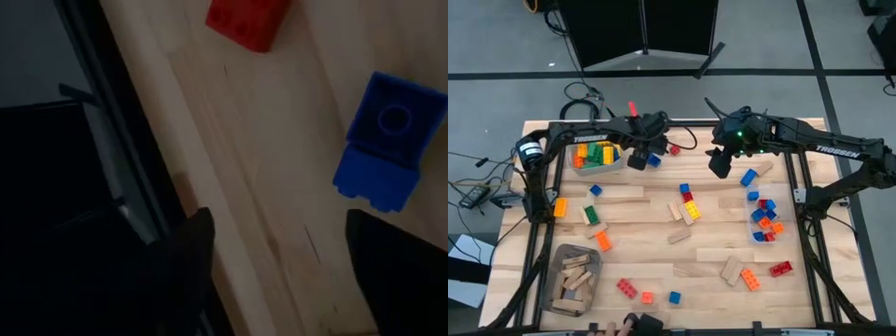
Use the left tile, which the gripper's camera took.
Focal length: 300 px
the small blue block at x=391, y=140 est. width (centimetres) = 3.1
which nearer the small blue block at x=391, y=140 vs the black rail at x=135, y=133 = small blue block
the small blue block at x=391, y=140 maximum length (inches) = 2.0
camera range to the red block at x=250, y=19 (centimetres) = 14.5
